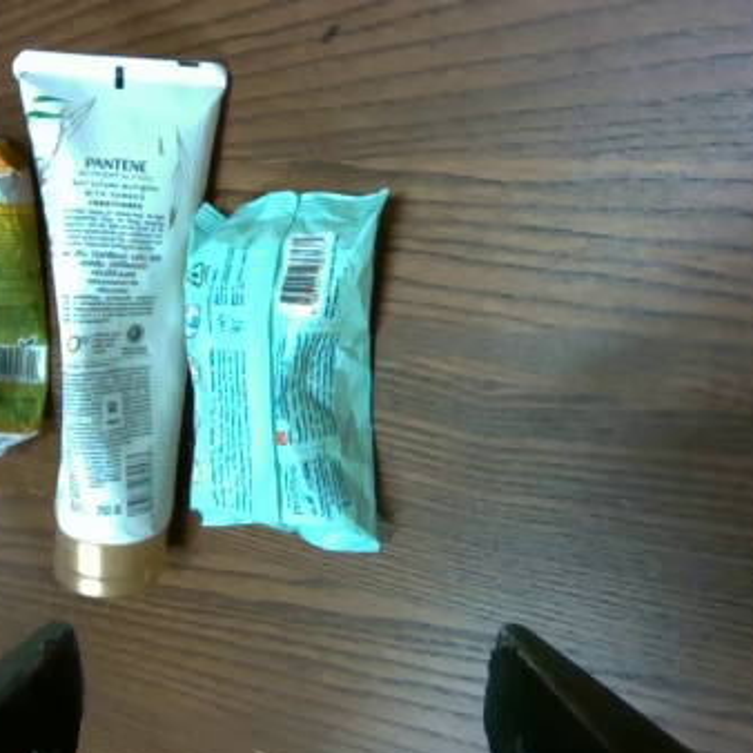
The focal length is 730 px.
Between the gold cap at 105,571 and the teal packet at 279,257, the one that comes first in depth is the teal packet.
The estimated length of the teal packet at 279,257 is 5 inches.
